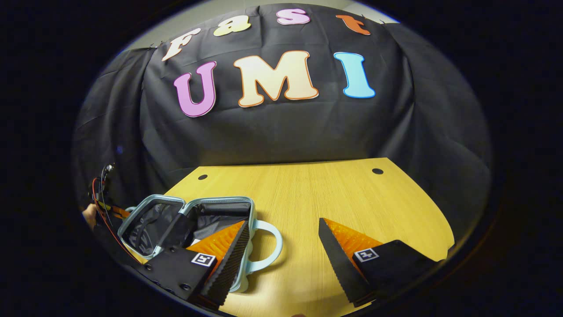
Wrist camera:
- greater camera distance (point column 195, row 246, the wooden table seen at column 334, row 193): The wooden table seen at column 334, row 193
- point column 217, row 68 z distance from camera: 0.49 m
- point column 209, row 71 distance from viewpoint: 0.47 m
- point column 248, row 161 distance from viewpoint: 0.72 m
